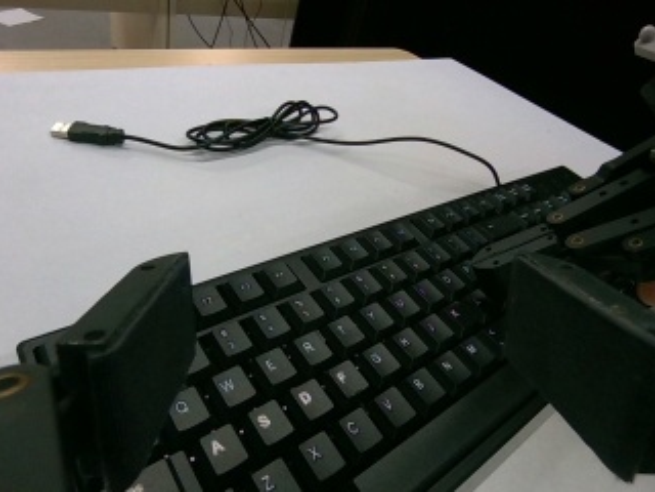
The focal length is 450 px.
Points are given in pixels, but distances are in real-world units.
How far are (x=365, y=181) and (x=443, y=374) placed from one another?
0.596 feet

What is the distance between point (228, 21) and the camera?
1.743 meters

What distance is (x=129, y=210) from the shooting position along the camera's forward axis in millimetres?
256

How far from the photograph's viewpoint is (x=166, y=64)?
442 mm

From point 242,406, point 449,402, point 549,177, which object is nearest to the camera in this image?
point 242,406

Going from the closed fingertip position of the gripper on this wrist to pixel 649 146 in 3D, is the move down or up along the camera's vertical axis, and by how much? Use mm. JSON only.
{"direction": "up", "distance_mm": 55}

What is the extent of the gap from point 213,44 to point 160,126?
164.2cm

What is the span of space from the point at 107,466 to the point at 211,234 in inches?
7.79

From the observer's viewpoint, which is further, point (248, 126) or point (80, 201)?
point (248, 126)

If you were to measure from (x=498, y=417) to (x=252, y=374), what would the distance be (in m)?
0.105

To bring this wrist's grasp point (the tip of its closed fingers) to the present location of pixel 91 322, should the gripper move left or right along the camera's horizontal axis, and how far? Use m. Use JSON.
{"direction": "left", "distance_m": 0.044}

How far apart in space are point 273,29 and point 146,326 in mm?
1883

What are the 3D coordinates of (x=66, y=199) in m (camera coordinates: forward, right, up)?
(0.249, -0.150, 0.026)

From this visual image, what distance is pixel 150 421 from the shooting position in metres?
0.078

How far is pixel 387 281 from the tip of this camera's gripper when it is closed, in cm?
12.0

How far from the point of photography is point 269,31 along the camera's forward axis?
5.741 ft

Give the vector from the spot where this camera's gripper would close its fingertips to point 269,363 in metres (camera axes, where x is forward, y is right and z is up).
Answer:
(0.064, -0.030, -0.040)

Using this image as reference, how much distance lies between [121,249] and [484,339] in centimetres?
19.1

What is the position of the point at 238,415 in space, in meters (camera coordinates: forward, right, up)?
(0.162, -0.033, -0.062)

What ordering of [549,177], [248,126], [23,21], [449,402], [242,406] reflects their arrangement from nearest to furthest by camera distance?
[242,406] → [449,402] → [248,126] → [549,177] → [23,21]

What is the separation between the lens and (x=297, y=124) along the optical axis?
0.364 m

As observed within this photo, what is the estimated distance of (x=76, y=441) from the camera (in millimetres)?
62

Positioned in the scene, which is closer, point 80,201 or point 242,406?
point 242,406

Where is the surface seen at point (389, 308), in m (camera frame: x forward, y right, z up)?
(0.219, 0.030, -0.031)

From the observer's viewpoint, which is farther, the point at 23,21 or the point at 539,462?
the point at 23,21

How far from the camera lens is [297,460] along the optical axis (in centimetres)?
15.5

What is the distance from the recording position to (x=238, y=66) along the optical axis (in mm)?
454
